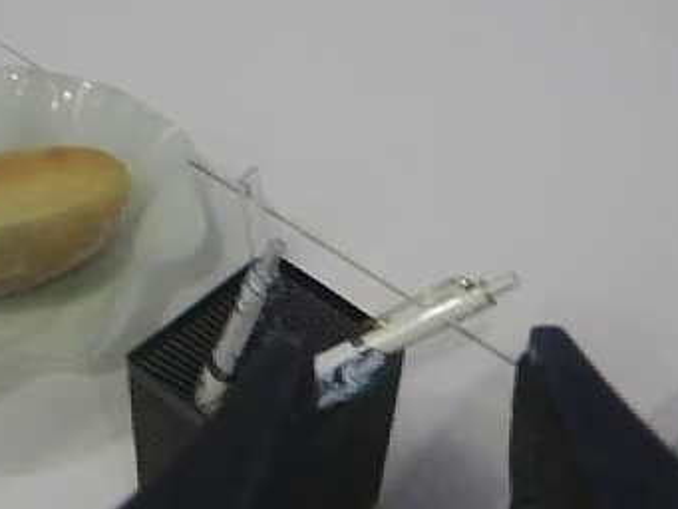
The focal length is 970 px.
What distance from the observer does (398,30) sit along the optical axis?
708mm

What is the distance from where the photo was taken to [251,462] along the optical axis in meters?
0.089

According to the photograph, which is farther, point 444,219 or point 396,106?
point 396,106

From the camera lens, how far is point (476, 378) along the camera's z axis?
0.493 m

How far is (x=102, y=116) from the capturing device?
548 mm

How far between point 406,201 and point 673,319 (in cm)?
16.6

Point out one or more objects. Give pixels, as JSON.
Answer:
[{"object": "holder", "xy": [183, 442]}]

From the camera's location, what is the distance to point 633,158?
623 millimetres

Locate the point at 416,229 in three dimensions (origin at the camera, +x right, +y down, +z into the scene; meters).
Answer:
(0.045, -0.014, 0.564)

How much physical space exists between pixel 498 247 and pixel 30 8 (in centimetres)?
37.7

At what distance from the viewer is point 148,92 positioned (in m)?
0.638

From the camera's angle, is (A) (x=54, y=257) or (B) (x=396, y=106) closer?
(A) (x=54, y=257)

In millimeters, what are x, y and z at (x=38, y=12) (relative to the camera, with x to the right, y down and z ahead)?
(-210, -170, 693)

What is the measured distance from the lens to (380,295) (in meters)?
0.527

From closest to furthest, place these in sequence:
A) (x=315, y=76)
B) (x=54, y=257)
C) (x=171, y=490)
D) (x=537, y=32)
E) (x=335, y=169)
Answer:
(x=171, y=490)
(x=54, y=257)
(x=335, y=169)
(x=315, y=76)
(x=537, y=32)

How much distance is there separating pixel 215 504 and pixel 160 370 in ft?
0.974

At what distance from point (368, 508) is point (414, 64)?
0.348 meters

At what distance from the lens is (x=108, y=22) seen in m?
0.691
